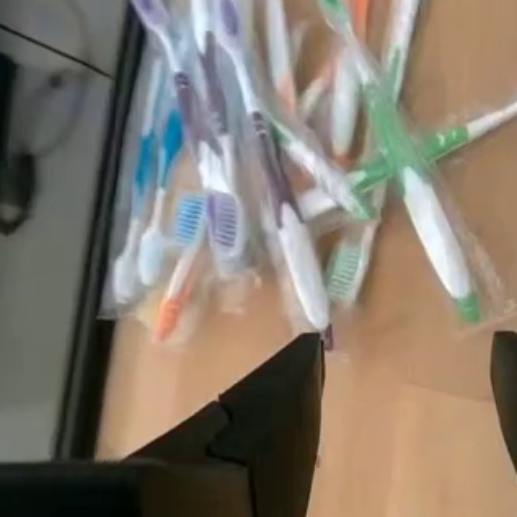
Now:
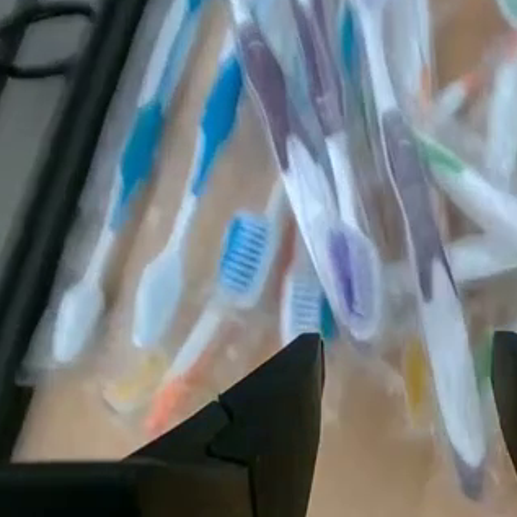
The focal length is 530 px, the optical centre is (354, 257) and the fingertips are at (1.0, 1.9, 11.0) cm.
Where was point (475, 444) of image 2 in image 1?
[323, 315]
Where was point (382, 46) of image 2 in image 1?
[246, 70]
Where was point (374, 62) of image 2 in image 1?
[242, 82]
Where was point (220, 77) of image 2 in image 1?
[172, 109]
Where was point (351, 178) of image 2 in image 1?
[233, 161]
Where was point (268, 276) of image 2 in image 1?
[202, 230]
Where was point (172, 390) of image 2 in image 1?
[167, 308]
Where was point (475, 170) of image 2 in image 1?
[301, 142]
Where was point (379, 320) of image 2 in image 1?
[242, 245]
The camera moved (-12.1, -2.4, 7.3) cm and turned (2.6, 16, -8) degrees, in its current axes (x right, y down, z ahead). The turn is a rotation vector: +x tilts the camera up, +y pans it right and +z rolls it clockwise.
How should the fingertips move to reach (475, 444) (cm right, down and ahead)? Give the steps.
Same point in image 1: (323, 315)
Lens distortion: small
Corrected for the turn = (323, 315) rotated by (-2.6, -16, 8) degrees = (157, 328)
Parallax in x = 157 − 475 = -318 px
Pixels from centre = 157 − 354 = -197 px
Depth = (focal length × move right − pixels from centre × move ahead) / parallax = (530 × (-12.1) − (-197) × 7.3) / (-318) = (-6413 − (-1438.1)) / (-318) = -4974.9 / (-318) = 15.6 cm
Right of the camera = (x − centre x) × depth / focal length = (475 − 354) × 15.6 / 530 = 3.6 cm
Down from the camera = (y − centre y) × depth / focal length = (444 − 257) × 15.6 / 530 = 5.5 cm
Offset = (right, down, depth) − fingertips = (3.6, 5.5, 15.6) − (1.0, 1.9, 11.0) = (2.6, 3.6, 4.6) cm
Would the fingertips close on that exact spot? no
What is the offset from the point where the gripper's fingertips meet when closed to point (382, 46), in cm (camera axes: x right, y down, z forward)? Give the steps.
Same point in image 1: (246, 70)
Lens distortion: small
Corrected for the turn = (246, 70) rotated by (-2.6, -16, 8) degrees = (111, 55)
Parallax in x = 111 − 382 = -271 px
Pixels from centre = 111 − 354 = -243 px
Depth = (focal length × move right − pixels from centre × move ahead) / parallax = (530 × (-12.1) − (-243) × 7.3) / (-271) = (-6413 − (-1773.9)) / (-271) = -4639.1 / (-271) = 17.1 cm
Right of the camera = (x − centre x) × depth / focal length = (382 − 354) × 17.1 / 530 = 0.9 cm
Down from the camera = (y − centre y) × depth / focal length = (46 − 257) × 17.1 / 530 = -6.8 cm
Offset = (right, down, depth) − fingertips = (0.9, -6.8, 17.1) − (1.0, 1.9, 11.0) = (-0.1, -8.7, 6.1) cm
Would the fingertips close on that exact spot? no
